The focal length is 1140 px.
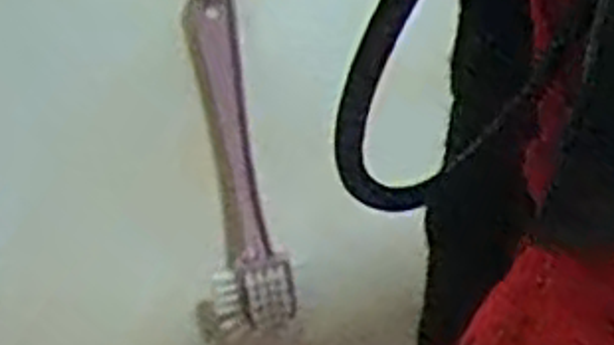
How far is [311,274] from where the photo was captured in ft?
2.124

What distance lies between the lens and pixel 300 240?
64.5cm

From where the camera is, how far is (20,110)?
0.648 metres

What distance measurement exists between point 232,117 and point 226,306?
106mm

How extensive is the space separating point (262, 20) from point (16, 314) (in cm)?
21.4

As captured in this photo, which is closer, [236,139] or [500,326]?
[500,326]

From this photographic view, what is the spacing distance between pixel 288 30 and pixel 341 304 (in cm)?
16.1

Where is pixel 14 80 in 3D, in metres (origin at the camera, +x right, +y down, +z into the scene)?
(-0.159, -0.050, 0.636)

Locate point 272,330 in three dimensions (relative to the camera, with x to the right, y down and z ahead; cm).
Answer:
(-1.9, 8.8, 63.7)

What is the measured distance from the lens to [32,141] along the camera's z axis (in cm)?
65.6

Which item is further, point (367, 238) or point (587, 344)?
point (367, 238)

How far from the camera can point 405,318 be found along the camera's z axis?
68.7cm

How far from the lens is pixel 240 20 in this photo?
63.0 centimetres

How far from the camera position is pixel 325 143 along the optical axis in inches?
25.68

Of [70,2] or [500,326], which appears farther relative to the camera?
[70,2]

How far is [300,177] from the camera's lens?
0.647 m

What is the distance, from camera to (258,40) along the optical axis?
2.075ft

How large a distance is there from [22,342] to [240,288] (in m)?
0.130

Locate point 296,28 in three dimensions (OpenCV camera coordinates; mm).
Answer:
(-6, -80, 640)

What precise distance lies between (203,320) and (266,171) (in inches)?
3.77
